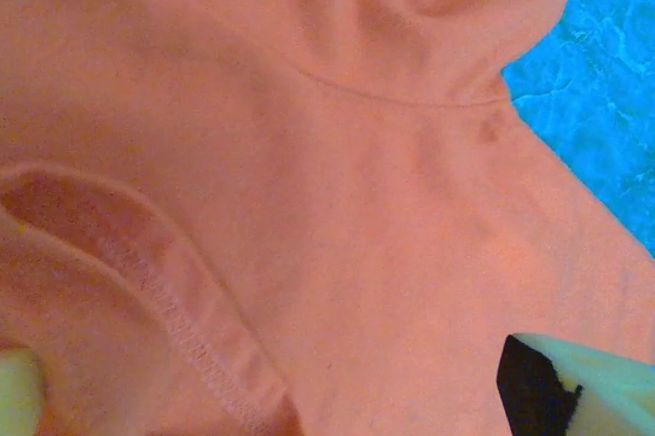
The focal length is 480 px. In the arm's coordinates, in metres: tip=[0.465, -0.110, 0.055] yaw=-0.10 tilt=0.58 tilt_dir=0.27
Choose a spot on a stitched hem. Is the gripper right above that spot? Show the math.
Stitched hem: at (172, 315)
Where the gripper would land: (191, 283)
Gap right in the picture ~ -0.005 m
Gap up in the picture ~ -0.008 m
Picture right, in the arm's axes = (cos(yaw), sin(yaw)) = (cos(-0.10), sin(-0.10)) = (0.995, -0.100)
Picture up, in the arm's axes = (-sin(yaw), cos(yaw)) = (0.100, 0.995)
Move = gap right * picture right + gap up * picture up = -0.005 * (0.995, -0.100) + (-0.008) * (0.100, 0.995) = (-0.006, -0.007) m
Goal = tip + move = (0.465, -0.110) + (-0.006, -0.007) = (0.459, -0.117) m
Distance to move = sqrt((-0.006)**2 + (-0.007)**2) = 0.009 m
Lined up (within 0.02 m)? 0.009 < 0.02, so yes
